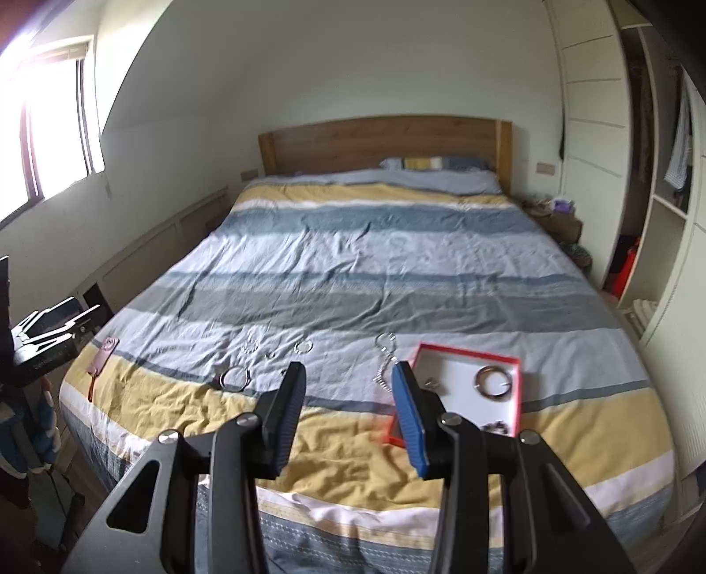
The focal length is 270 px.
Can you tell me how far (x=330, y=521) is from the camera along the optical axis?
278mm

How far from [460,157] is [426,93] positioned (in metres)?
0.52

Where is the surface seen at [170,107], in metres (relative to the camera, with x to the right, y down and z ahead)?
(-1.293, -1.377, 1.273)

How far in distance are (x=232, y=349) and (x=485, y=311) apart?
61.7 centimetres

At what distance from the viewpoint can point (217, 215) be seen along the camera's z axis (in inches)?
81.48

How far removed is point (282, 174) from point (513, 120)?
5.836 ft

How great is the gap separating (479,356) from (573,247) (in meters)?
1.57

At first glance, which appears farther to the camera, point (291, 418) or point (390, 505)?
point (390, 505)

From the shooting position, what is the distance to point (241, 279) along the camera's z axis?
859 mm

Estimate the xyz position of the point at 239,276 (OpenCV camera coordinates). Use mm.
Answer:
(-377, -72, 879)

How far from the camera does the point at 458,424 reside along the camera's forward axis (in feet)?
0.22

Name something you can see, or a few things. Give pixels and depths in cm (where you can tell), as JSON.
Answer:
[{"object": "large silver bangle", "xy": [235, 378]}, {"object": "window", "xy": [53, 133]}, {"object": "silver chain", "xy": [385, 360]}, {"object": "red-rimmed white tray", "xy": [468, 352], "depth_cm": 47.3}, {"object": "pink phone case", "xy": [103, 353]}]

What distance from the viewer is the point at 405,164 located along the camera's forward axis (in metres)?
1.62

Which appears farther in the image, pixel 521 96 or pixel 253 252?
pixel 521 96

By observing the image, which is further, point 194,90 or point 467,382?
point 194,90

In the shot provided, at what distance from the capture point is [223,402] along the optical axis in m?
0.47

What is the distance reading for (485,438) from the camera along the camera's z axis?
0.202 feet

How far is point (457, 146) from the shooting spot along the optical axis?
5.008 feet
